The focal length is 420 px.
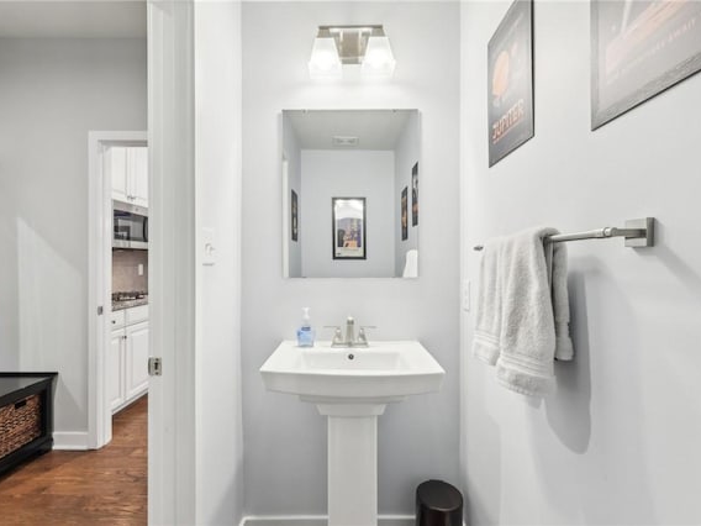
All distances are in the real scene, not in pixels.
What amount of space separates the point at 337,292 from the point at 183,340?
2.75ft

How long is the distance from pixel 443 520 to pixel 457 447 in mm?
357

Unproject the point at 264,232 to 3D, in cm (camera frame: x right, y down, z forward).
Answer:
(-40, -14, 196)

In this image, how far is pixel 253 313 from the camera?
195cm

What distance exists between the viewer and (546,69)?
1.13 metres

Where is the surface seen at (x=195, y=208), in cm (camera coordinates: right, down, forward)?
(-48, -17, 129)

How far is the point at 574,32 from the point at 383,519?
205cm

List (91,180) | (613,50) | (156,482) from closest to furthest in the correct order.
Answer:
(613,50) < (156,482) < (91,180)

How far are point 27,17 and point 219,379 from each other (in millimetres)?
2631

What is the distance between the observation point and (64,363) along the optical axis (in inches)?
110

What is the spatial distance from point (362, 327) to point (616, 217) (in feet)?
4.22

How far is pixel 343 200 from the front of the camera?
200 centimetres

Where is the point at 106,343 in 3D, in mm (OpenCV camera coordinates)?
(-1664, 551, 2838)

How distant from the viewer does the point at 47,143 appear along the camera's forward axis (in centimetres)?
277

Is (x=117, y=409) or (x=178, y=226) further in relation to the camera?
(x=117, y=409)

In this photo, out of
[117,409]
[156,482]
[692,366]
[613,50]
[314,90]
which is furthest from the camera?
[117,409]

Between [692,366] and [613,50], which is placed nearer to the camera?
[692,366]

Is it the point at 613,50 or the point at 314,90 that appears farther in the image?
the point at 314,90

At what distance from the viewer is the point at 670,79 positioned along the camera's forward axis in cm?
69

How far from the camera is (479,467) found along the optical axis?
5.59 feet

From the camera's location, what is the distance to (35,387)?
2.62m

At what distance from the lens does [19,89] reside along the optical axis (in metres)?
2.77

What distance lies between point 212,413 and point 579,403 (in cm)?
117
